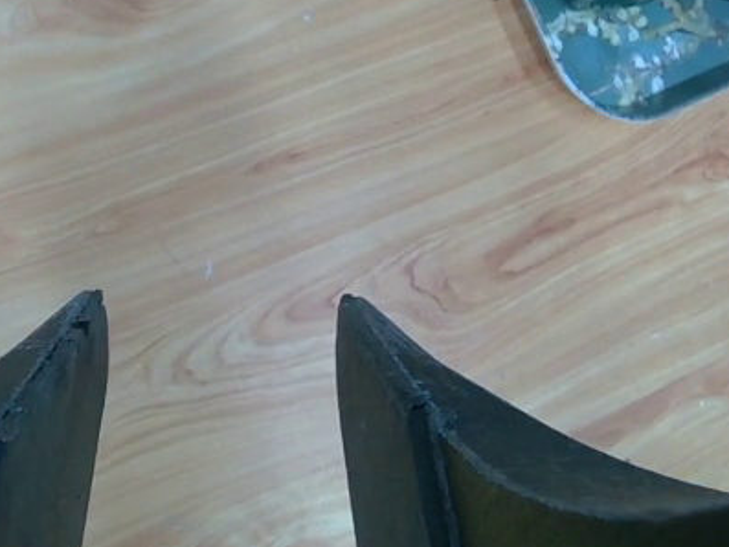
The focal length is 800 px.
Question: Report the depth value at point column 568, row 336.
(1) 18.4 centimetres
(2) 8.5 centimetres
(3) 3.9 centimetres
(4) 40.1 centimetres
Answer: 4

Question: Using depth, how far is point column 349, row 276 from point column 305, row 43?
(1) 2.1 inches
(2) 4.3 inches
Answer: 2

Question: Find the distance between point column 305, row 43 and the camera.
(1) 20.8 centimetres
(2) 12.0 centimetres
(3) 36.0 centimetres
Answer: 3

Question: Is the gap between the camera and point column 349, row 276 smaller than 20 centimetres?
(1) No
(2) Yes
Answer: 1

